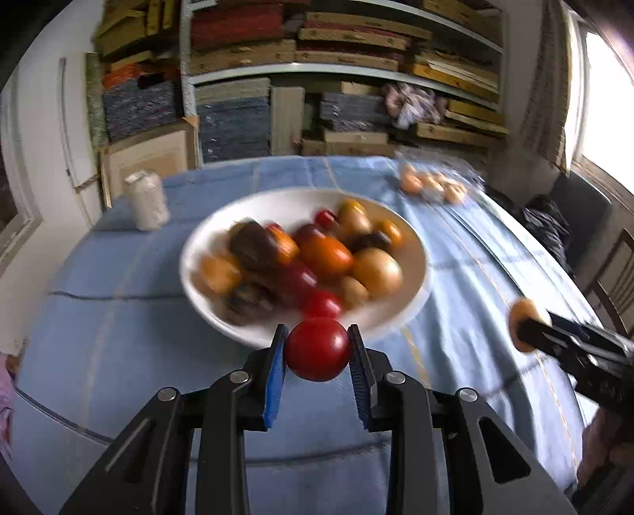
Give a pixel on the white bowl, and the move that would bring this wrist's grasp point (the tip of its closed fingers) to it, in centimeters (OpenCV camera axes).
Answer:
[415,245], offset (10.7, -6.1, 12.2)

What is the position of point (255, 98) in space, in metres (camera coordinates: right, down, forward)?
(-0.322, -0.873, 0.989)

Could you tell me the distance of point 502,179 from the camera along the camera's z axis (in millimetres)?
1230

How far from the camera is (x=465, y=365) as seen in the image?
0.179 metres

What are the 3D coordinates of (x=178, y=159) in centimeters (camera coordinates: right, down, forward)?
(-71.2, -56.6, 100.2)

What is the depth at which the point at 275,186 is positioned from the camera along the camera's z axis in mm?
432

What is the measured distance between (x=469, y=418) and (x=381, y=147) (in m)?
1.407

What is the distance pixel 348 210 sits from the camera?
10.80 inches

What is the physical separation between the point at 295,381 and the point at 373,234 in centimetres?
15.0

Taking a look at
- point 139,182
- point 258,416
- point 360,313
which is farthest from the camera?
point 139,182

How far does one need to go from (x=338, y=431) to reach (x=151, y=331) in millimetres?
194

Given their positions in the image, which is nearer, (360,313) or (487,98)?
(360,313)

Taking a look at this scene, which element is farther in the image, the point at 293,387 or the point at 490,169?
the point at 490,169

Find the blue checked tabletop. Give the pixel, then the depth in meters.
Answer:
(119, 336), 0.183 meters

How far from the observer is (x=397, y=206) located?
15.08 inches

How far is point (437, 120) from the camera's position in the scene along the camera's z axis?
102.6 centimetres

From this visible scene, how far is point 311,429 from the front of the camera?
14.6 cm

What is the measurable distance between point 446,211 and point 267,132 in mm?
1088

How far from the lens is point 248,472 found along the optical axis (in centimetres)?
11.8
